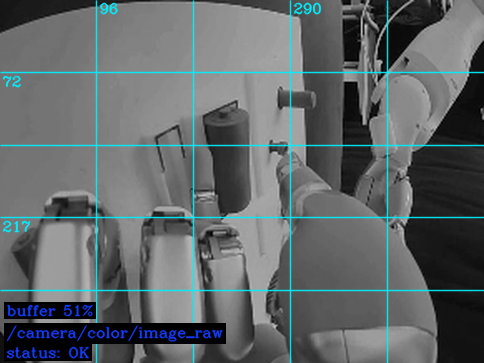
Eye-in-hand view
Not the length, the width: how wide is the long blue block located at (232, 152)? 26 mm
